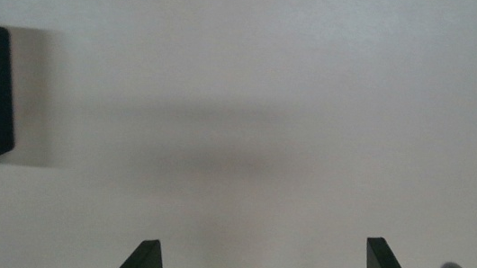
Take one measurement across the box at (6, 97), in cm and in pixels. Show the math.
True size ≈ 21.5 cm
Endpoints: (6, 29), (6, 152)
Size in pixels = 152 - 29 = 123 px
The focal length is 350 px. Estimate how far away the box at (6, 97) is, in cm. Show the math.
Depth = focal length × true size / size in pixels = 350 × 21.5 / 123 = 61.2 cm
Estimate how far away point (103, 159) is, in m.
0.634
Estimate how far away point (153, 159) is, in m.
0.631
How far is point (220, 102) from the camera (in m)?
0.610
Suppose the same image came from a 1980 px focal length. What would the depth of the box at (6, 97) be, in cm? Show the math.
Depth = focal length × true size / size in pixels = 1980 × 21.5 / 123 = 346.1 cm
